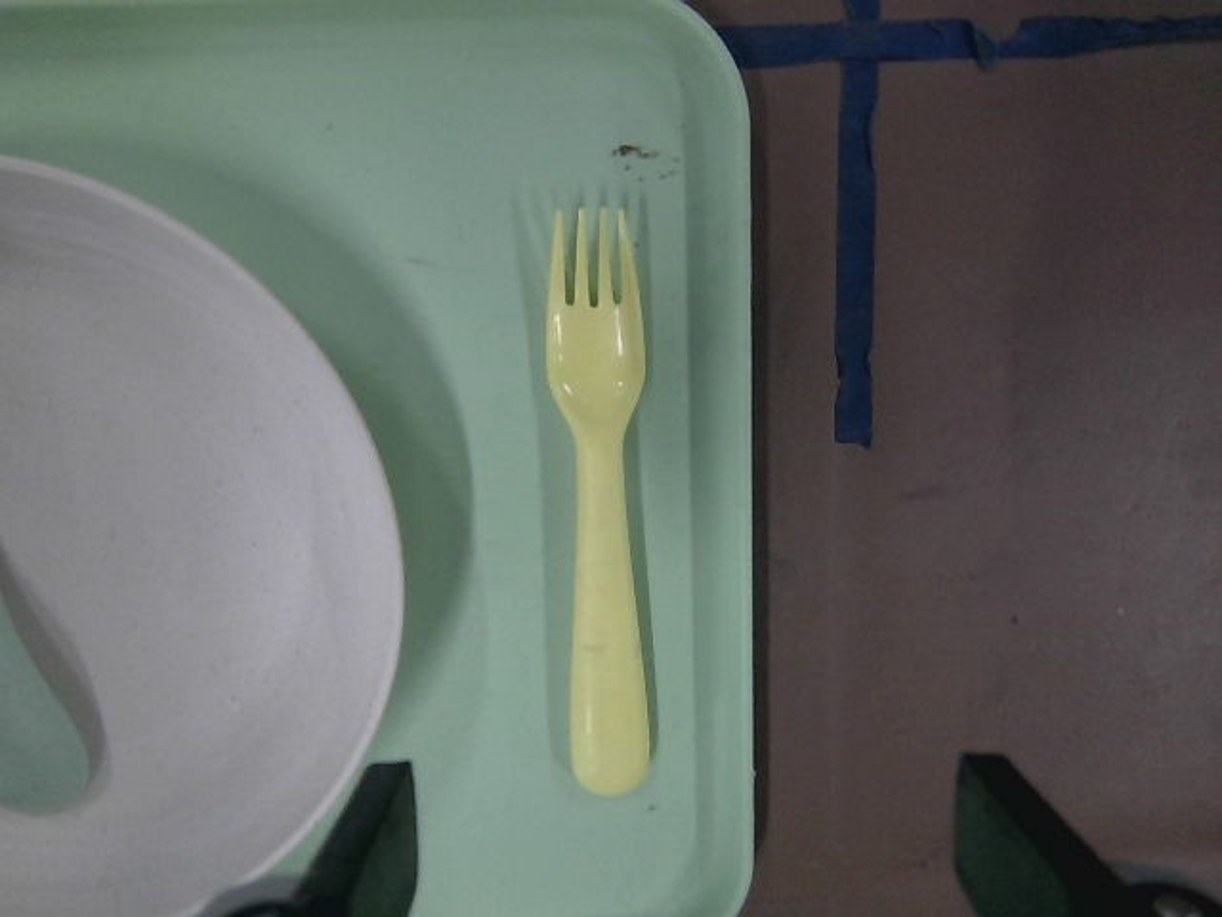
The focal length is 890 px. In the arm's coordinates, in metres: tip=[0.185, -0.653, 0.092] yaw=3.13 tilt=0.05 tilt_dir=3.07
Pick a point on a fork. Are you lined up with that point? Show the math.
Fork: at (602, 554)
Going straight down, the gripper lands at: (645, 638)
Gap right in the picture ≈ -0.011 m
Gap up in the picture ≈ 0.024 m
Picture right, in the arm's axes = (cos(yaw), sin(yaw)) = (cos(3.13), sin(3.13)) = (-1.000, 0.012)
Picture up, in the arm's axes = (-sin(yaw), cos(yaw)) = (-0.012, -1.000)
Move = gap right × picture right + gap up × picture up = -0.011 × (-1.000, 0.012) + 0.024 × (-0.012, -1.000) = (0.011, -0.024) m
Goal = tip + move = (0.185, -0.653) + (0.011, -0.024) = (0.196, -0.677) m
Distance to move = √(0.011² + (-0.024)²) = 0.026 m
Lined up (within 0.02 m)? 0.026 ≥ 0.02, so no
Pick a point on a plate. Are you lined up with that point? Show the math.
Plate: at (189, 535)
Going straight down, the gripper lands at: (645, 638)
Gap right in the picture ≈ -0.119 m
Gap up in the picture ≈ 0.034 m
Picture right, in the arm's axes = (cos(yaw), sin(yaw)) = (cos(3.13), sin(3.13)) = (-1.000, 0.012)
Picture up, in the arm's axes = (-sin(yaw), cos(yaw)) = (-0.012, -1.000)
Move = gap right × picture right + gap up × picture up = -0.119 × (-1.000, 0.012) + 0.034 × (-0.012, -1.000) = (0.119, -0.035) m
Goal = tip + move = (0.185, -0.653) + (0.119, -0.035) = (0.304, -0.688) m
Distance to move = √(0.119² + (-0.035)²) = 0.124 m
Lined up (within 0.02 m)? 0.124 ≥ 0.02, so no
